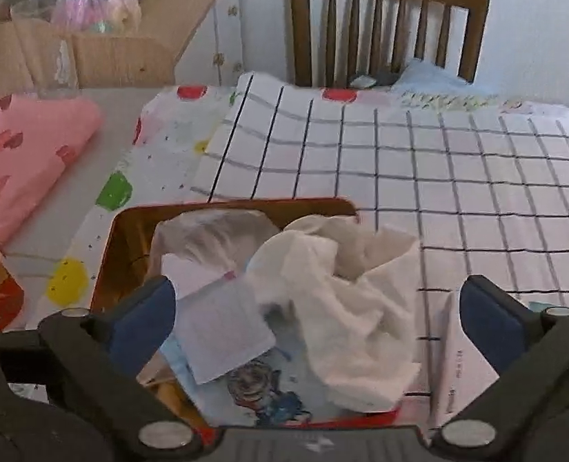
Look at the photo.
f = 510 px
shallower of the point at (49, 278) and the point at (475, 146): the point at (49, 278)
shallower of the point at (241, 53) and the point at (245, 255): the point at (245, 255)
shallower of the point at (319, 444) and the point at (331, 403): the point at (319, 444)
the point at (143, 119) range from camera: 56.6 centimeters
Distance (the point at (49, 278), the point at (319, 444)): 41.1 centimeters
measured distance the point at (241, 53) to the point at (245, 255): 98.7 centimeters
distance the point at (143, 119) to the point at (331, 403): 41.1 centimeters
